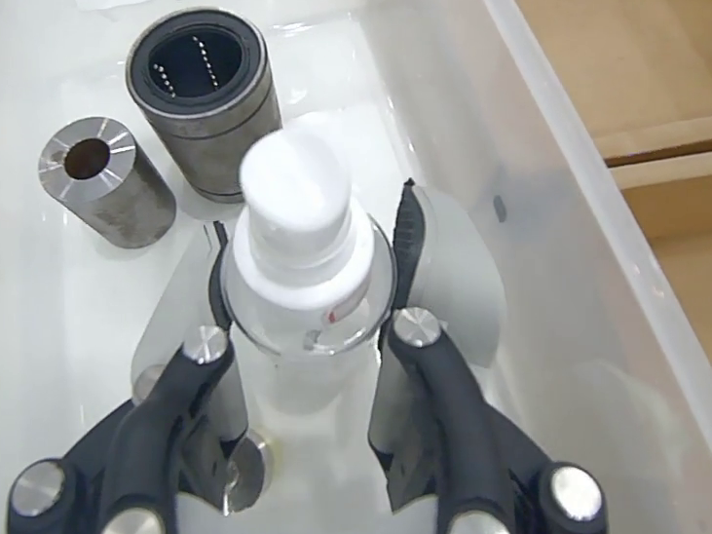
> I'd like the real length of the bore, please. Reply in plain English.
At its longest, the bore measures roughly 5.8 cm.
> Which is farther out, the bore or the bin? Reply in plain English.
Between the bin and the bore, the one that lies farther from the camera is the bore.
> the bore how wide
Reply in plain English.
For the bore, the width is 3.5 cm.
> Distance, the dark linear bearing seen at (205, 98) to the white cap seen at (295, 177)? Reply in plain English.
The dark linear bearing and the white cap are 9.4 cm apart.
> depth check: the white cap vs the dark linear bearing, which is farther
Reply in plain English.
Of the white cap and the dark linear bearing, the one sitting further away is the dark linear bearing.
